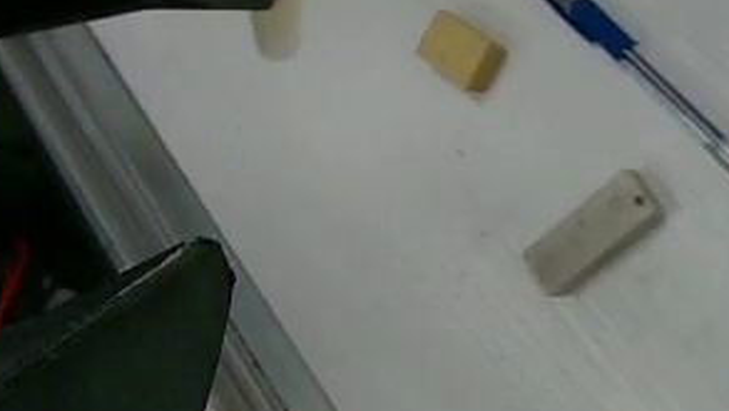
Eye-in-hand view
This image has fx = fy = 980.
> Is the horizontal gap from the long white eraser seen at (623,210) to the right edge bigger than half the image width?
no
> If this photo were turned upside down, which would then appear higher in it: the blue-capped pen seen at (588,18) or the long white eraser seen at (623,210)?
the long white eraser
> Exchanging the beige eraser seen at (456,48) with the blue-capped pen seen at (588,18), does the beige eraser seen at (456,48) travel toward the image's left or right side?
right
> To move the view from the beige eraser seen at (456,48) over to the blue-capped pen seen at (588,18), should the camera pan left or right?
right
